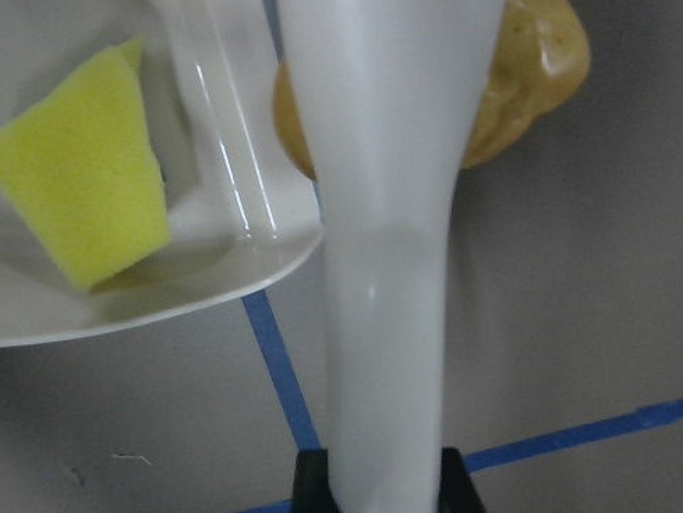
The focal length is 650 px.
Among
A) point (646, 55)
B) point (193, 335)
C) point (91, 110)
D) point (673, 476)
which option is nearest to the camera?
point (91, 110)

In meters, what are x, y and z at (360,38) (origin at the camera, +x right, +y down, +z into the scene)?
(0.003, -0.037, 0.110)

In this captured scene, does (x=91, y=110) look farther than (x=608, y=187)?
No

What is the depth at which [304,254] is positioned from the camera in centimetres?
23.2

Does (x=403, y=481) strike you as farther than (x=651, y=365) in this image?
No

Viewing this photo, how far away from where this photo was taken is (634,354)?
0.854ft

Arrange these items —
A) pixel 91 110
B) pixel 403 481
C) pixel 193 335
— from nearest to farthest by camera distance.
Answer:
pixel 403 481 < pixel 91 110 < pixel 193 335

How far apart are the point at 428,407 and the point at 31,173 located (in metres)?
0.131

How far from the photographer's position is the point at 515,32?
177mm

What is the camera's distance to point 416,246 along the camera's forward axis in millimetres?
120

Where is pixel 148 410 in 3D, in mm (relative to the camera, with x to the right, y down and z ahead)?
(-79, 63, 264)

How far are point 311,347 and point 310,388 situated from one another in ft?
0.060

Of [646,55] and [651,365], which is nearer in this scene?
[646,55]

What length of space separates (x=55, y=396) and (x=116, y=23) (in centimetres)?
14.8

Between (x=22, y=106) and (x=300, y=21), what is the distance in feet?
0.476

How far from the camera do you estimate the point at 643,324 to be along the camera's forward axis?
256 millimetres

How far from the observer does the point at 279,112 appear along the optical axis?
17.6cm

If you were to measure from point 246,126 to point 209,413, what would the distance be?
119 millimetres

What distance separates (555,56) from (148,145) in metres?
0.124

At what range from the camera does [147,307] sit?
0.212m

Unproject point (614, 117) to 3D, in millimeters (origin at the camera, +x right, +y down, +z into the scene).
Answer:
(95, -48, 227)

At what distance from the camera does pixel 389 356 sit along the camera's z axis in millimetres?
124

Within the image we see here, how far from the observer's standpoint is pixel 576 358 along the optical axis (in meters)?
0.260
